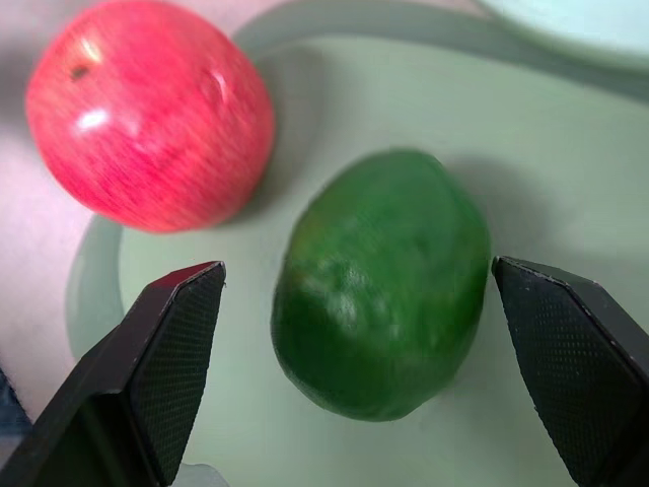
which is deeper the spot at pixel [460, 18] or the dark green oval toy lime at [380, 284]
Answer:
the spot at pixel [460, 18]
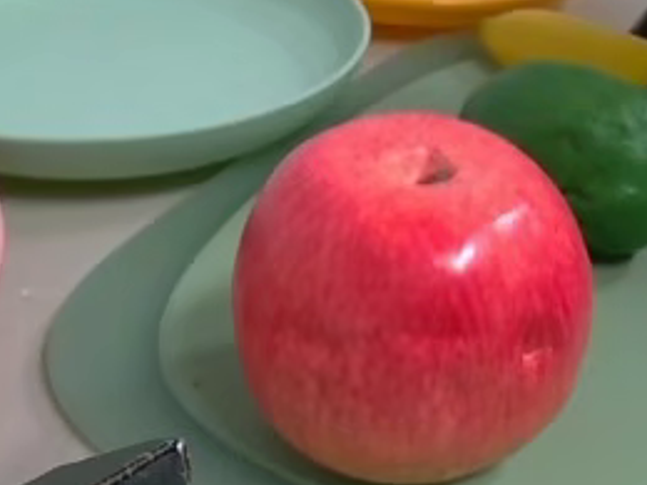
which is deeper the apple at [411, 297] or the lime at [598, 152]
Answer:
the lime
